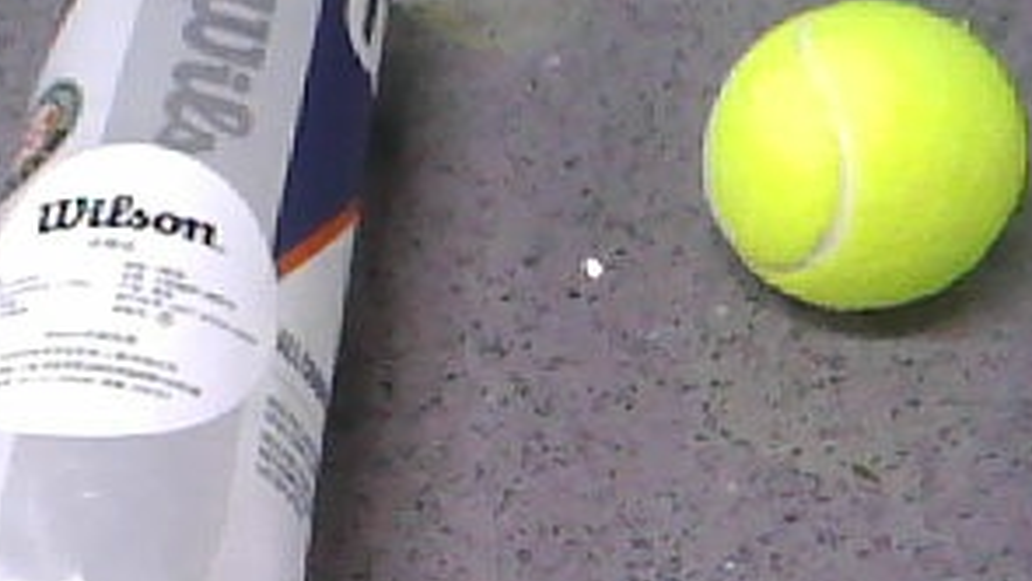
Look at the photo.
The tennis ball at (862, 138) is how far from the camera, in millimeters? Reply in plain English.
Looking through the camera, the tennis ball at (862, 138) is about 342 millimeters away.

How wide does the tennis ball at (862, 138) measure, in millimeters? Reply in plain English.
In reality, the tennis ball at (862, 138) is 66 millimeters wide.

